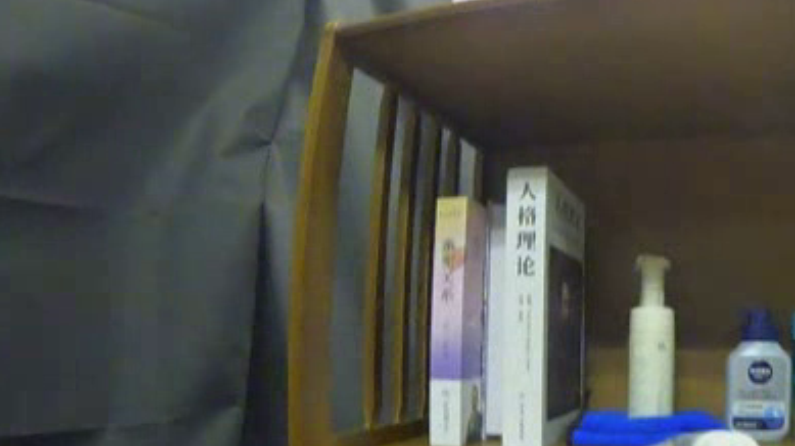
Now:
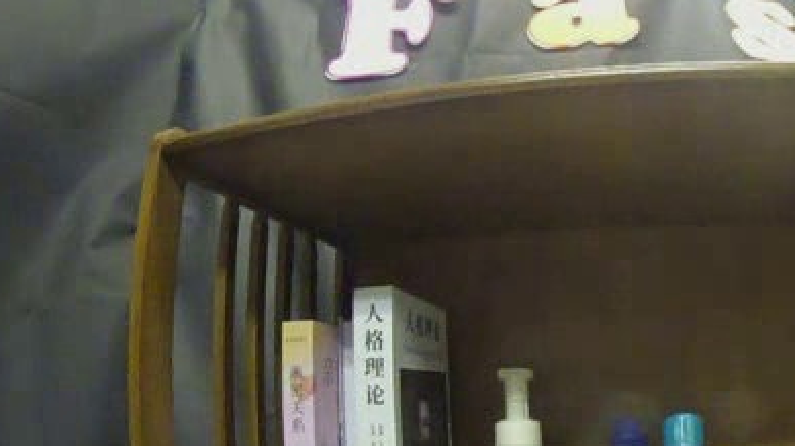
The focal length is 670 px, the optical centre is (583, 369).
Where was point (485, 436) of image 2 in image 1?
[620, 323]
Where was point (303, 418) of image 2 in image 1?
[452, 288]
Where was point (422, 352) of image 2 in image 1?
[566, 236]
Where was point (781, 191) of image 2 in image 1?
out of view
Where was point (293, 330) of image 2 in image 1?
[447, 205]
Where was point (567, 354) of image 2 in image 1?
[699, 253]
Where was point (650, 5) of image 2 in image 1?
out of view
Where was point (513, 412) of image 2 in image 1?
[649, 299]
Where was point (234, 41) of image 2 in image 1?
out of view
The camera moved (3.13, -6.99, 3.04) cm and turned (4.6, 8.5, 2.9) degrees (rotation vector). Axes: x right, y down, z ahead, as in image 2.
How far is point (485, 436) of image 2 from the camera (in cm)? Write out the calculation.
In image 1: (620, 323)
Lens distortion: too large to triangulate
Estimated depth ≈ 69.7 cm
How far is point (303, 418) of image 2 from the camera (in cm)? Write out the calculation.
In image 1: (452, 288)
Lens distortion: too large to triangulate
Estimated depth ≈ 50.4 cm
